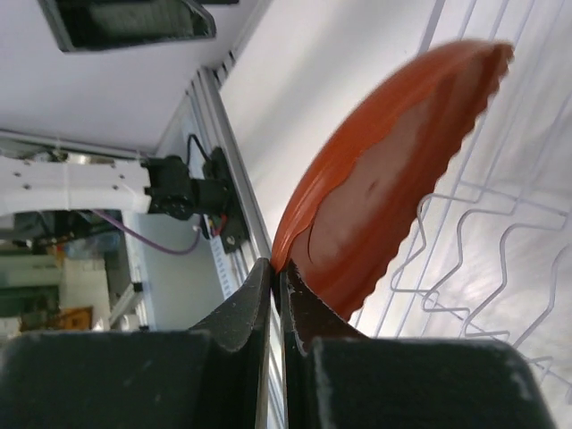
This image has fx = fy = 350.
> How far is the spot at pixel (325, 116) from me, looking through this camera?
454 millimeters
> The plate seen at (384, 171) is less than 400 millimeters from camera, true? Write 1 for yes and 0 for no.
1
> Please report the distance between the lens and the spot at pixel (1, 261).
4127 millimeters
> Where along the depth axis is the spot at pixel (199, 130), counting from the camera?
721 millimeters
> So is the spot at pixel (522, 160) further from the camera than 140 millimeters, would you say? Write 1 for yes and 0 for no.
1
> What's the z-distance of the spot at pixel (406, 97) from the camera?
116 millimeters
